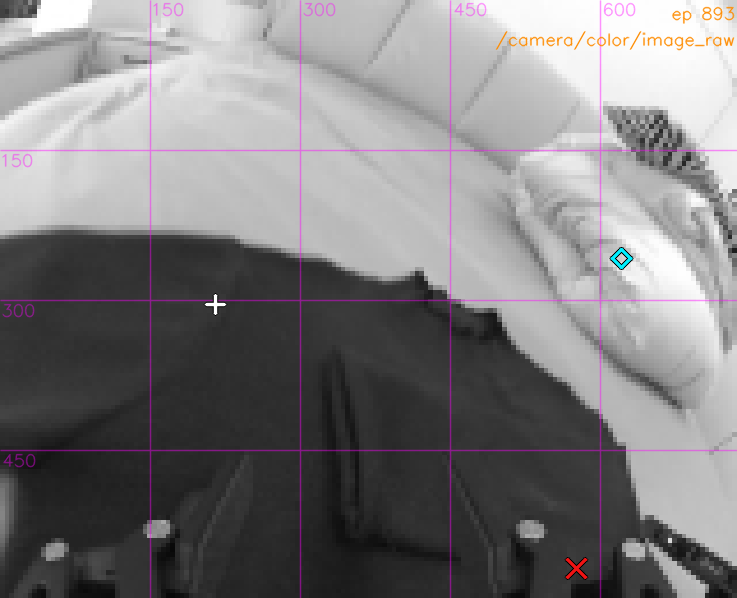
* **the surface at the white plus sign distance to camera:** 178 millimetres.
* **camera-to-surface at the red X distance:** 56 millimetres.
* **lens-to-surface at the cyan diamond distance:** 514 millimetres.
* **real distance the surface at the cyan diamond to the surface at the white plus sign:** 594 millimetres.
